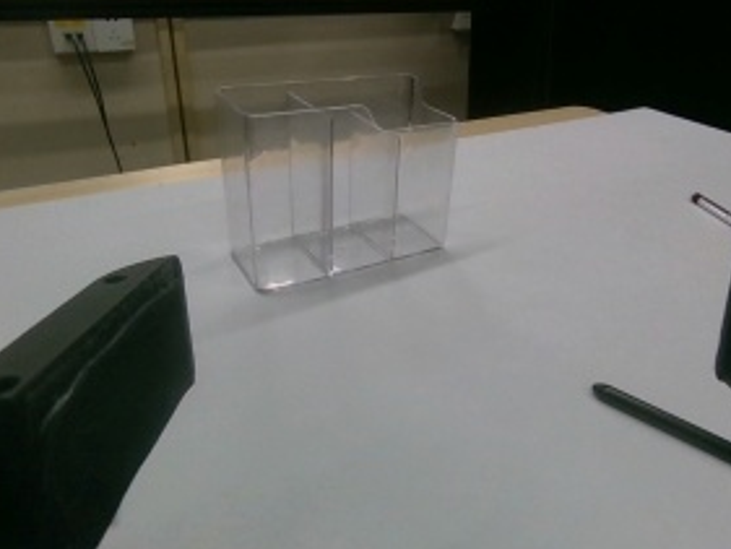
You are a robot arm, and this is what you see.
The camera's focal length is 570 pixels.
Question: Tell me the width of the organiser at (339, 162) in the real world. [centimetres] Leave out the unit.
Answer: 13.1

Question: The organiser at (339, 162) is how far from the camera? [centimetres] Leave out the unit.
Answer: 29.8

